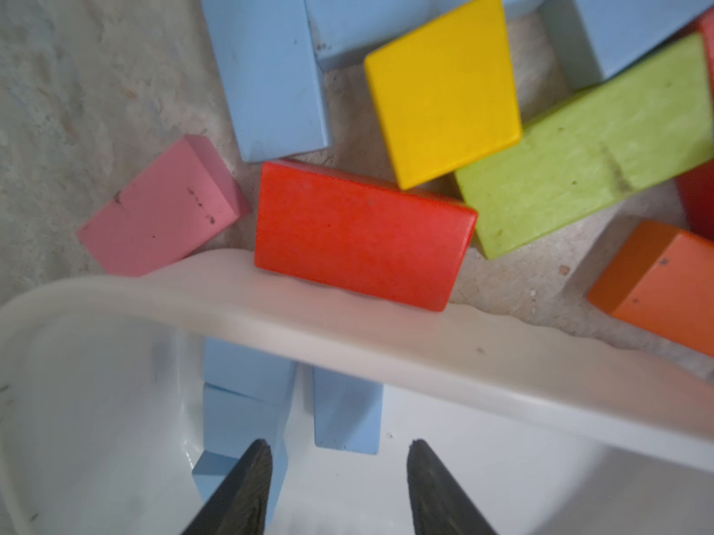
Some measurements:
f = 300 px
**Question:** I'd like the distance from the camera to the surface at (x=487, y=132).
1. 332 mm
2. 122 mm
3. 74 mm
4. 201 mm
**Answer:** 3. 74 mm

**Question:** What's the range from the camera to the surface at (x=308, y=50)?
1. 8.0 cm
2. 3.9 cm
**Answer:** 1. 8.0 cm

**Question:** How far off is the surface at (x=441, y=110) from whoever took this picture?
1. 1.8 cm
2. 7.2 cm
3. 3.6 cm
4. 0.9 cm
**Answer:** 2. 7.2 cm

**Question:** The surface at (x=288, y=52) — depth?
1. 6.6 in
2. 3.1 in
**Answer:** 2. 3.1 in

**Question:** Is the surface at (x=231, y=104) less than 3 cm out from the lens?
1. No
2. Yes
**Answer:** 1. No

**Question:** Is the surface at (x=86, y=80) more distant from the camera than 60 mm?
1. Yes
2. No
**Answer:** 1. Yes

